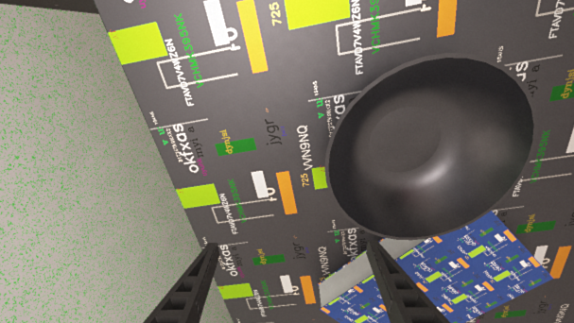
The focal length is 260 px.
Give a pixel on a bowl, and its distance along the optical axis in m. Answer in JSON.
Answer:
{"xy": [431, 146], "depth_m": 0.249}

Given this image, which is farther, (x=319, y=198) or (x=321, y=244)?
(x=321, y=244)

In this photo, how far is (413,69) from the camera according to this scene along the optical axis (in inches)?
7.54

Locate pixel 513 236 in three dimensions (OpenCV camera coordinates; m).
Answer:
(0.220, 0.073, 0.254)

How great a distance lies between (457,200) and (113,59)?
73.3 cm

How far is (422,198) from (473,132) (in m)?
0.07

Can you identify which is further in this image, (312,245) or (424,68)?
(312,245)

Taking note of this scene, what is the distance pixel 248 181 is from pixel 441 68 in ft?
0.64

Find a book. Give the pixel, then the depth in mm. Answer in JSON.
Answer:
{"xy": [443, 271], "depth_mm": 276}

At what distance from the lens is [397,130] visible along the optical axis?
243 millimetres

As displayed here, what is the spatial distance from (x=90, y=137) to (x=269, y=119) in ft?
1.51

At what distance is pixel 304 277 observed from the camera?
1.094ft

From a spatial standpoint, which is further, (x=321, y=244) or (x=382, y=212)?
(x=321, y=244)

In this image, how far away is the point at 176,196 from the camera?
79.4cm

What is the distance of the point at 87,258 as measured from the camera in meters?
0.47

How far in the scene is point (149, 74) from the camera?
0.752 ft

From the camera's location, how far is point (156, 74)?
0.752ft

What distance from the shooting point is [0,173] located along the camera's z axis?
1.177 ft

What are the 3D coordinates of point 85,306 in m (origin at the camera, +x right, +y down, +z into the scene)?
(-0.346, 0.250, 0.448)
